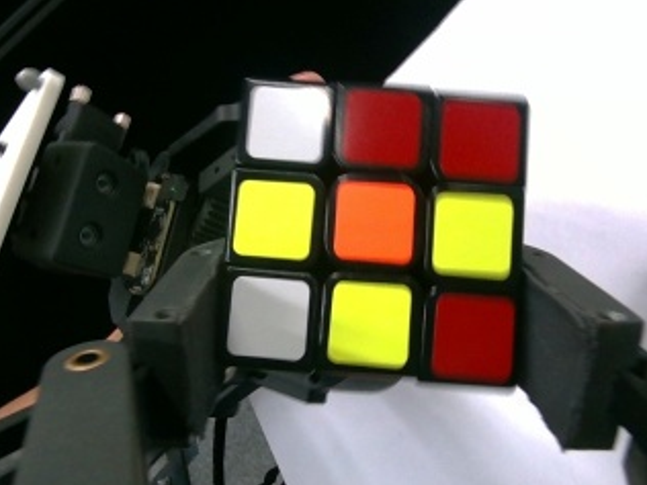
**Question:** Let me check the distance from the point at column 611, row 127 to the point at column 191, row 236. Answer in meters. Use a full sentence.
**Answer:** The direct distance between the point at column 611, row 127 and the point at column 191, row 236 works out to 0.25 m.

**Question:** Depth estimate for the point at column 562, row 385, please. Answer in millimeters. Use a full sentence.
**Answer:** The point at column 562, row 385 is at a depth of 73 mm.

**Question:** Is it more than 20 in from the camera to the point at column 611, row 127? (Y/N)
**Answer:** N

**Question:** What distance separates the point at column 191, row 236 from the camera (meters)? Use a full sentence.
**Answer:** The range from the camera to the point at column 191, row 236 is 0.17 m.

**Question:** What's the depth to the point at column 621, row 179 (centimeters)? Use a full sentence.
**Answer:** The depth of the point at column 621, row 179 is 23 cm.

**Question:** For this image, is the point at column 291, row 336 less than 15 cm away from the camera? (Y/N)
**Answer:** Y

